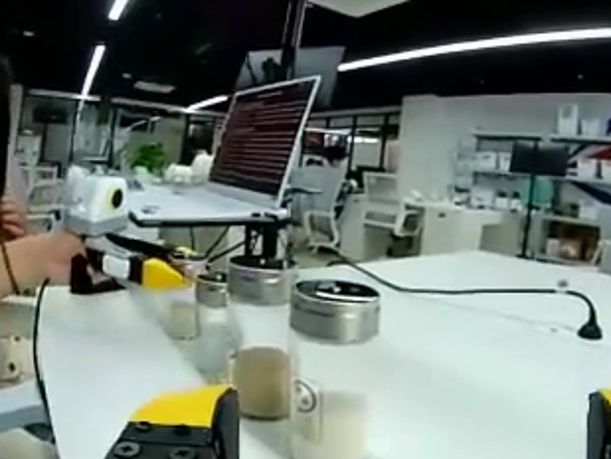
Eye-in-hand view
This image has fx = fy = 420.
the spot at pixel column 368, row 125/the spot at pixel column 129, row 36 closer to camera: The spot at pixel column 129, row 36.
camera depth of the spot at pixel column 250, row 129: 0.85 m.
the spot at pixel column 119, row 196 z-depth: 0.46 m.
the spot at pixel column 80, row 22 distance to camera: 3.97 m.
